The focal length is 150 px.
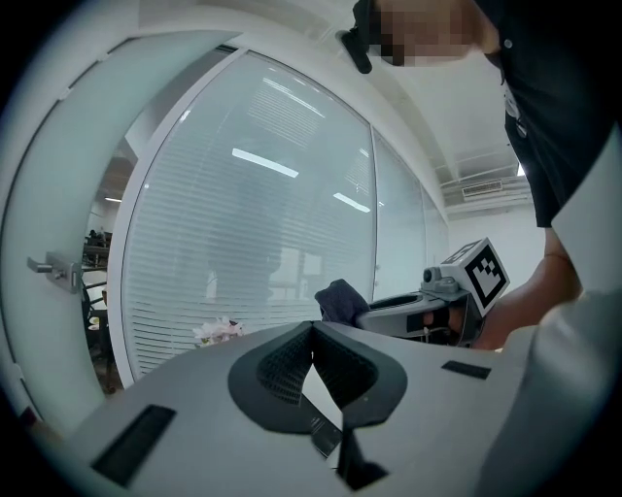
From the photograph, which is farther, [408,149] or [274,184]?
[408,149]

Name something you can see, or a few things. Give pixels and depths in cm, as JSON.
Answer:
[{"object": "cloth", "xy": [340, 300], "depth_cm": 15.3}]

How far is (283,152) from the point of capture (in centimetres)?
53.3

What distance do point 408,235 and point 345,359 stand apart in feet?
4.487

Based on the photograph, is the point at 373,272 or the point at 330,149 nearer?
the point at 330,149

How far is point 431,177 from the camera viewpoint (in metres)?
1.932

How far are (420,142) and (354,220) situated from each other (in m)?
2.614

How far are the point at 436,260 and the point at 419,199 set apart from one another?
3.135 ft

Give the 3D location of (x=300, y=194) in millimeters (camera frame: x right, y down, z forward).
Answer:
(-40, -226, 573)

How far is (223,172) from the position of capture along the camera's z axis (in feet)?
1.349

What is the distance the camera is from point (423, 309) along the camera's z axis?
11.9 centimetres

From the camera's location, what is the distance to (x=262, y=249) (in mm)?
486

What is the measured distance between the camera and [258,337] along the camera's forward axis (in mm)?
76

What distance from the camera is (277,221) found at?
20.35 inches

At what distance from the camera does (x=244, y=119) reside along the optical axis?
17.27 inches

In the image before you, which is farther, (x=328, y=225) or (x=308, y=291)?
(x=328, y=225)

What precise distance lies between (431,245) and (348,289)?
2.082 meters

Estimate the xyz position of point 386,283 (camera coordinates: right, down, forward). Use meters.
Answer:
(0.485, 0.218, 0.867)
